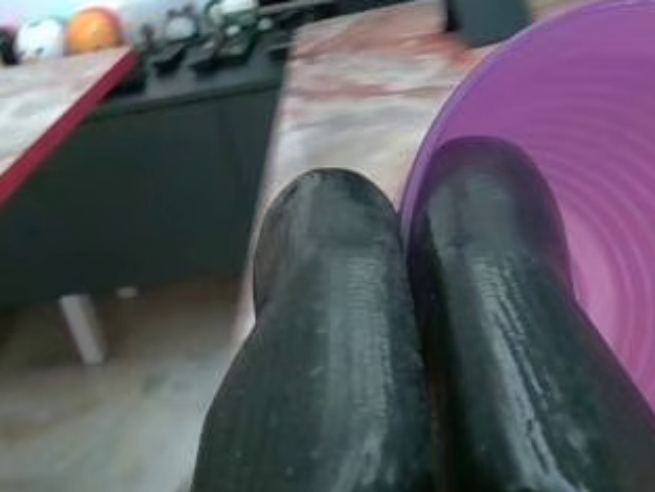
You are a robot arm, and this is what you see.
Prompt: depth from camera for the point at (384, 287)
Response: 75 millimetres

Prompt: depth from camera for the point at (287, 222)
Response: 95 millimetres

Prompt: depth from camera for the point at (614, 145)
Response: 136 millimetres

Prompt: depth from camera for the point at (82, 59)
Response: 1000 millimetres

